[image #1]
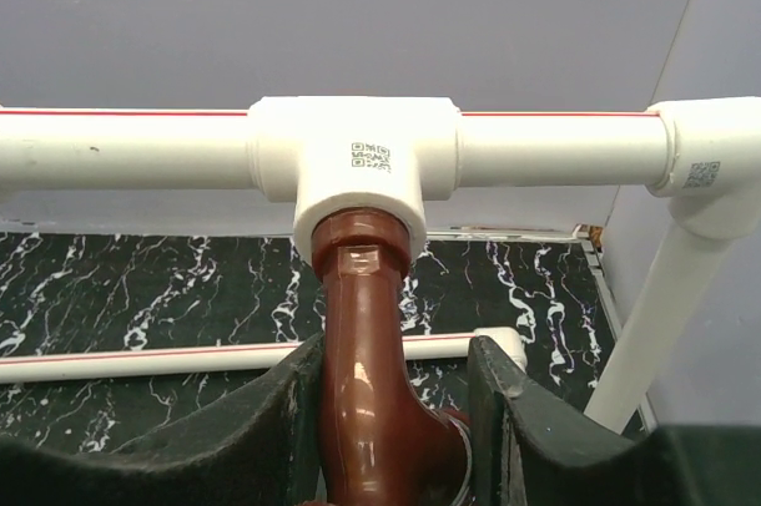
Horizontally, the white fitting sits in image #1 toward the right.
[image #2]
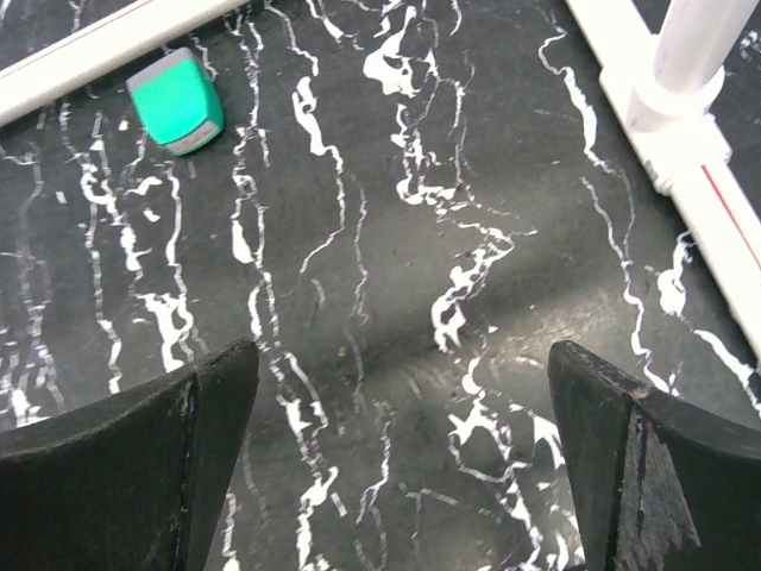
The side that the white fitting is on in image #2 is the left.
